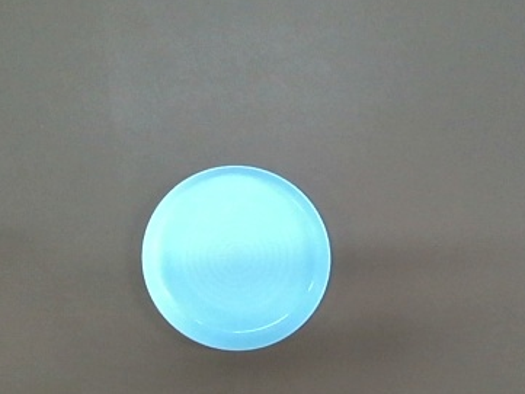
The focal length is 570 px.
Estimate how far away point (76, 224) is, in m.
0.558
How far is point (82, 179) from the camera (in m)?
0.549
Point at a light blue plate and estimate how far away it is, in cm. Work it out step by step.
Position in the image: (236, 256)
Edges: (143, 258), (330, 258)
Apparent size = 330 - 143 = 187 px
Physical size ≈ 18.5 cm
Distance = focal length · physical size / apparent size = 570 · 18.5 / 187 = 56.4 cm
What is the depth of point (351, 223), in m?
0.563
